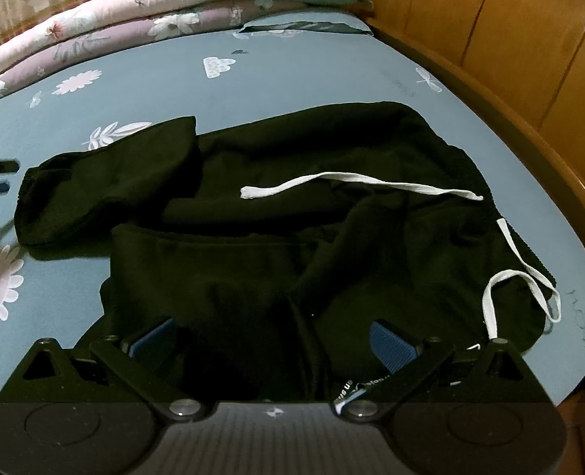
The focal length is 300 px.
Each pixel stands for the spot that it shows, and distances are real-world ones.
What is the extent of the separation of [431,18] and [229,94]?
58.4cm

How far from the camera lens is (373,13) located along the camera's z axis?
0.788 meters

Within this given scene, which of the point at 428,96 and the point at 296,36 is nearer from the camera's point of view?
the point at 428,96

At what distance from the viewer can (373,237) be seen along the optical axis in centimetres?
25.0

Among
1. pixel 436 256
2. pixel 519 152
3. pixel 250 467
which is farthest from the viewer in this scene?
pixel 519 152

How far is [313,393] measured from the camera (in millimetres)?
186

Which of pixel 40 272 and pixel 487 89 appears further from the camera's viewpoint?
pixel 487 89

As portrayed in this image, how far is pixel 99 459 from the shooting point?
0.033m

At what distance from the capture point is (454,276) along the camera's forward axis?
0.249 m

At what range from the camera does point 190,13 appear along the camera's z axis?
70.3 centimetres

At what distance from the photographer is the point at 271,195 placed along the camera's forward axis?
267 mm

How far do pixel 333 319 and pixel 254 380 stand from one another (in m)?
0.077

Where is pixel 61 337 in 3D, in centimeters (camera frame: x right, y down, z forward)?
(-21.3, 9.0, 20.6)

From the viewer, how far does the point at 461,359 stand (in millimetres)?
79

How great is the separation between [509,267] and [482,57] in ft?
1.673

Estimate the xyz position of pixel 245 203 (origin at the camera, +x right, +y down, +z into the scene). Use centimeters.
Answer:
(-4.1, -3.0, 26.2)

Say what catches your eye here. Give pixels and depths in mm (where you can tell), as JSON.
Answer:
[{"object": "black garment", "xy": [268, 224], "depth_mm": 261}, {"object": "wooden headboard", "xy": [527, 55]}, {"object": "blue flowered sheet", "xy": [305, 75], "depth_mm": 534}]

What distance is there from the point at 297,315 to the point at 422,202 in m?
0.184
